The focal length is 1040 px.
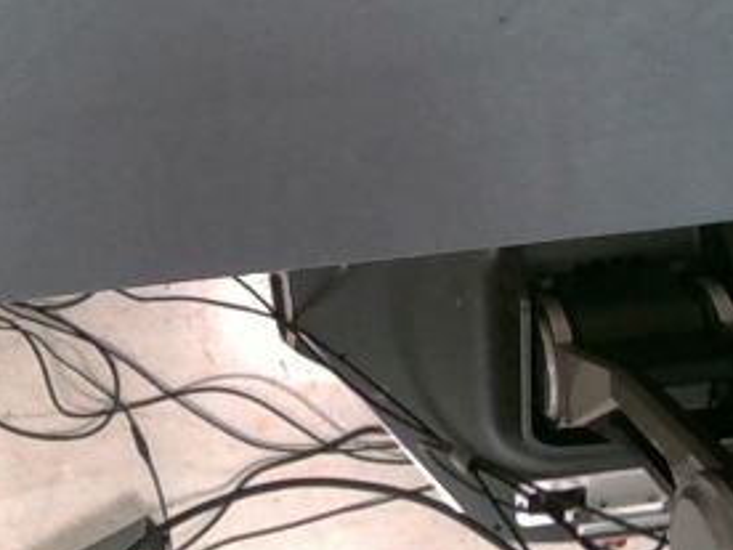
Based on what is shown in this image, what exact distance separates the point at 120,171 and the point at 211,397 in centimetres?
124.1

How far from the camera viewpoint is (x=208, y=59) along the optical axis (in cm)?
27.3

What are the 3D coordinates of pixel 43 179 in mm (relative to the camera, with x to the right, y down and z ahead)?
(-90, -27, 283)

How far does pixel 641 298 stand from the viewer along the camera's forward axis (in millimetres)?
1072

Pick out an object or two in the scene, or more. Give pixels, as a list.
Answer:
- black stand (670,381)

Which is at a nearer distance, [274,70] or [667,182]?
[274,70]

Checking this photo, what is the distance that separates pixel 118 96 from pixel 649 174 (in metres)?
0.15

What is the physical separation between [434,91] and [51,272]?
0.396ft

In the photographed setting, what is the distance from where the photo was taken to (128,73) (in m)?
0.27

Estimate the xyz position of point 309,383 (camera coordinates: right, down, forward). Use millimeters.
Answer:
(-86, 158, 1510)

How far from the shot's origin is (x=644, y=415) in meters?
0.88

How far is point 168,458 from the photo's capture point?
1.55m

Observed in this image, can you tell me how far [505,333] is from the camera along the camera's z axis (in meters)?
1.15

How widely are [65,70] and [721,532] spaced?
19.91 inches

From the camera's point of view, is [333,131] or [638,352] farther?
[638,352]

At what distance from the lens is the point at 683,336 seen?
1.06 m

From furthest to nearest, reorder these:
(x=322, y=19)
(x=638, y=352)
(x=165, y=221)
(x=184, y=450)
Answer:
(x=184, y=450), (x=638, y=352), (x=165, y=221), (x=322, y=19)

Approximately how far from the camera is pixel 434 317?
115.4cm
